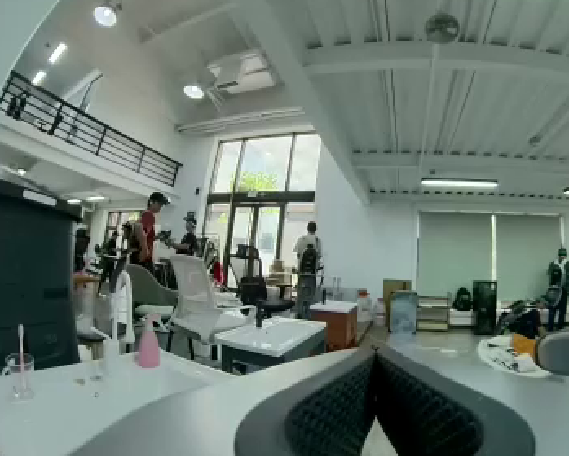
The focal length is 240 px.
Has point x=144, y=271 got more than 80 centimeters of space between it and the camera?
Yep.

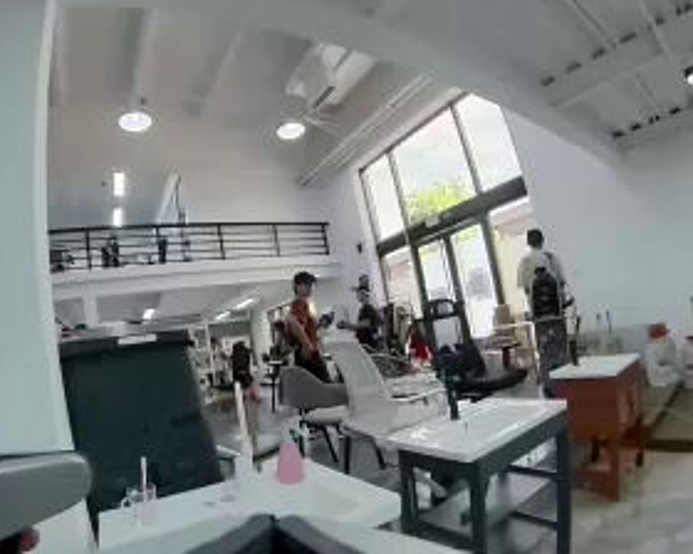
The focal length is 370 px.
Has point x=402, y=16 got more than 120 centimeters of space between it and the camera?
Yep.

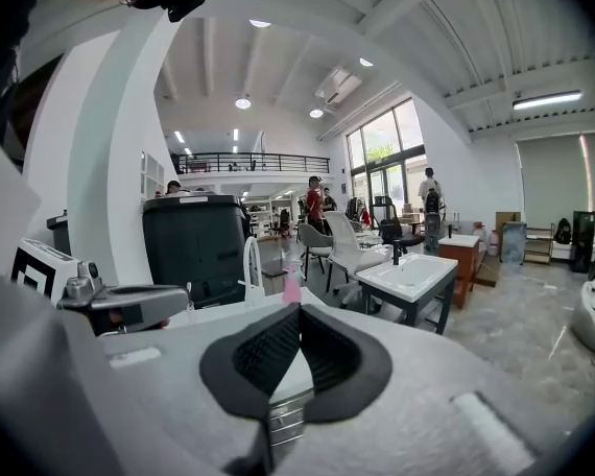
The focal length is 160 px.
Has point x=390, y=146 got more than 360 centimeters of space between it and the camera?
Yep.

